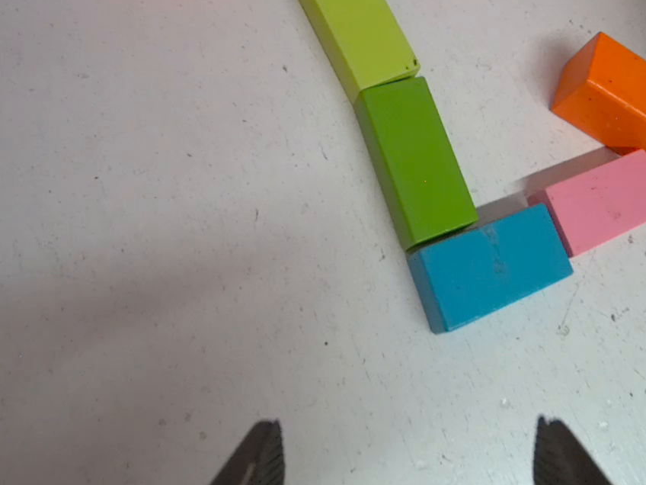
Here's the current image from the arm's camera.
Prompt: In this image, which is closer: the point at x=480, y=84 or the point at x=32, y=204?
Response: point at x=32, y=204

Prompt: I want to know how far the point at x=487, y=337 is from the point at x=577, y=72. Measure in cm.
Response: 11.7

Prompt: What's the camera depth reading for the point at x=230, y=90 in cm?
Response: 20.2

